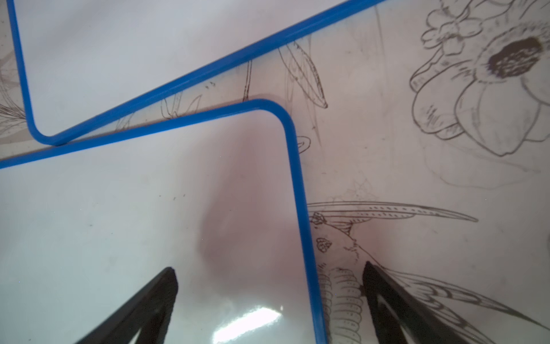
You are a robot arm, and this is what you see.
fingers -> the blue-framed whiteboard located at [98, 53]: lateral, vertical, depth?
Left by 12.4 cm / up by 9.5 cm / forward by 9.3 cm.
